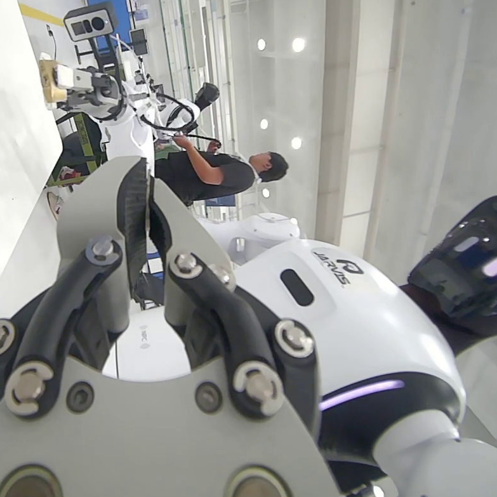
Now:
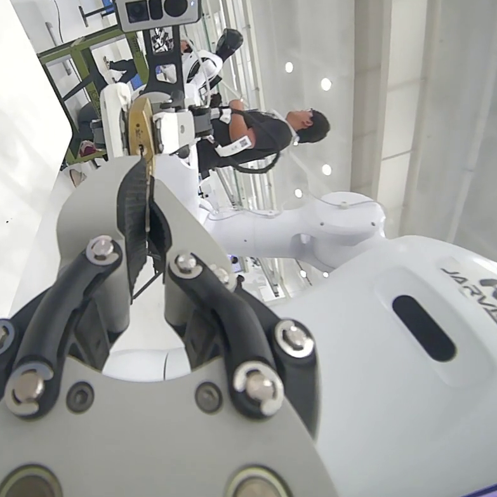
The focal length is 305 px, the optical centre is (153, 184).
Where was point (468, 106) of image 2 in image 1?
[417, 171]
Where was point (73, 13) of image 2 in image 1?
[69, 50]
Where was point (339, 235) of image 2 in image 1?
[263, 242]
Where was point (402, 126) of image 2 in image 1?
[360, 185]
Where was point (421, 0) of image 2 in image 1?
[378, 76]
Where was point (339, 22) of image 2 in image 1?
[309, 88]
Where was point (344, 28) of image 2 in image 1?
[313, 94]
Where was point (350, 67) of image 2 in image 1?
[317, 128]
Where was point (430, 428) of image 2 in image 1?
hidden
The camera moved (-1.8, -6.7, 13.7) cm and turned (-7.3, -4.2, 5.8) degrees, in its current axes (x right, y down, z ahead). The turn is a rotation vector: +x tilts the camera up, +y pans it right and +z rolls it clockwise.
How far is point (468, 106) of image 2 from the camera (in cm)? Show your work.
Match in image 1: (417, 171)
Lens distortion: too large to triangulate
Depth by eye ≈ 252.5 cm
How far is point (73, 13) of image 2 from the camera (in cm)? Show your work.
Match in image 1: (69, 50)
Lens distortion: small
Without the rotation = (69, 50) rotated by (7.3, 4.2, -5.8) degrees = (72, 13)
Shift in x = 72 − 73 = -1 px, too small to triangulate
Depth by eye ≈ 374.1 cm
